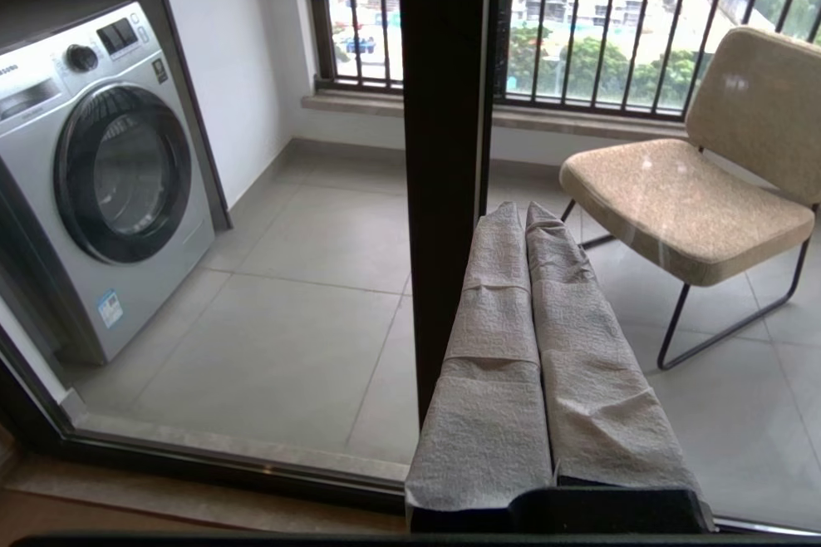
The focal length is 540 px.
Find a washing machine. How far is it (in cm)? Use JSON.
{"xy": [63, 96], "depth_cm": 115.4}
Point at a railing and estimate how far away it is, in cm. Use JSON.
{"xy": [617, 13], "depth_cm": 179.7}
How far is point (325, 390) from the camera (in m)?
1.398
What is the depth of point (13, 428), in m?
1.170
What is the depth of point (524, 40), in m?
1.900
